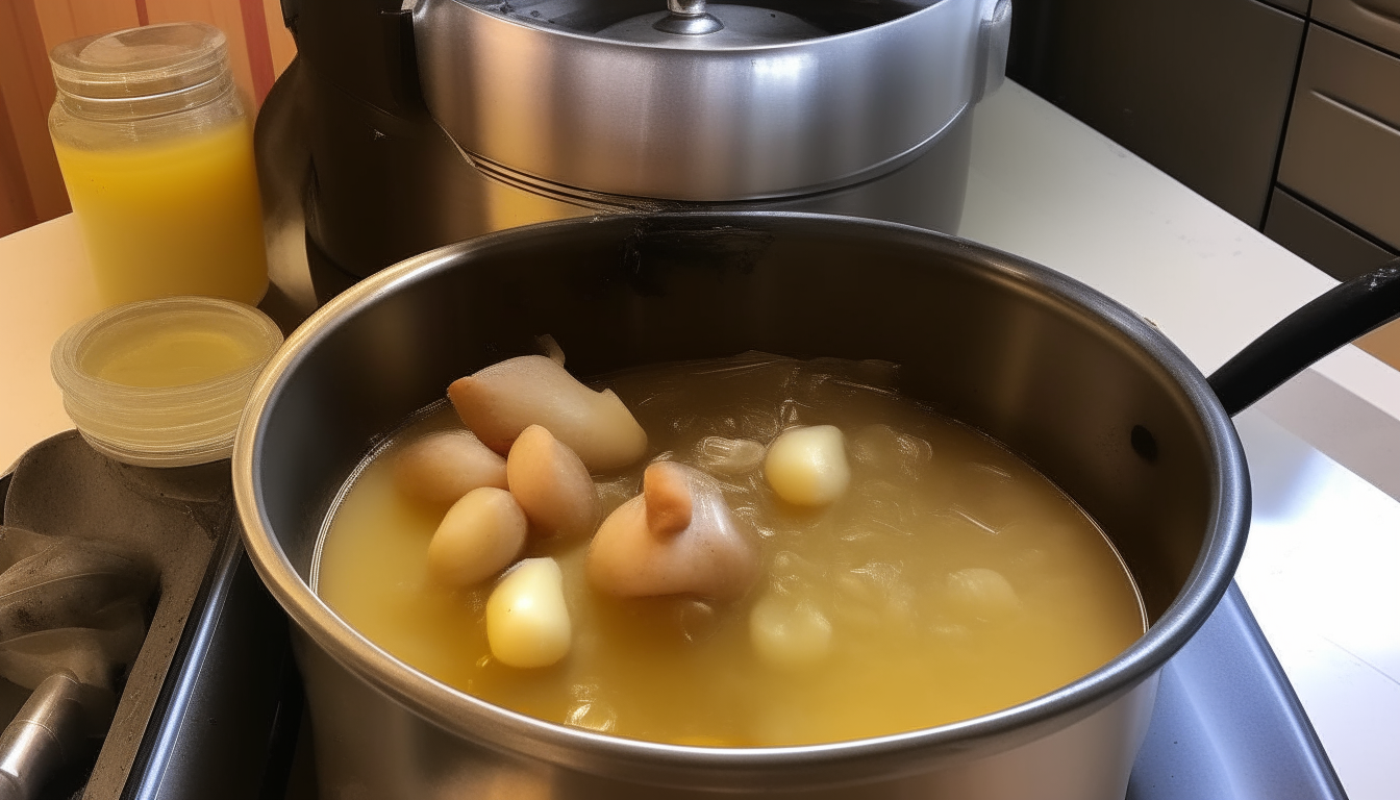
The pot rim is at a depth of 14 inches.
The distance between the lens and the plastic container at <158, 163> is 24 inches.
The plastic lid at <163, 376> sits 23 inches from the camera.
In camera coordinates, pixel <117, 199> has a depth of 24 inches.
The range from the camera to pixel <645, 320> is 21 inches.
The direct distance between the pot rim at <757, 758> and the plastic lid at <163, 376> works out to 12 inches.
